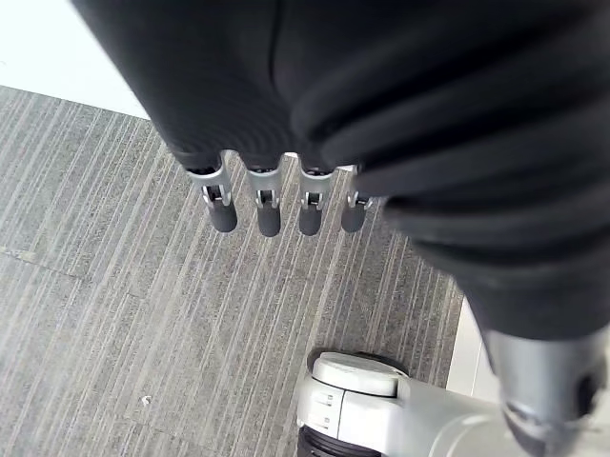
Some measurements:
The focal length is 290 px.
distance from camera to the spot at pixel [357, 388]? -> 11.5 in
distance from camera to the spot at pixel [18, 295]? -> 23.1 in
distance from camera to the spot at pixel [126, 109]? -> 24.8 in
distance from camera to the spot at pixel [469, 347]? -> 20.4 in
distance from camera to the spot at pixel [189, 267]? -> 23.2 in
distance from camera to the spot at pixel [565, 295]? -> 2.7 in
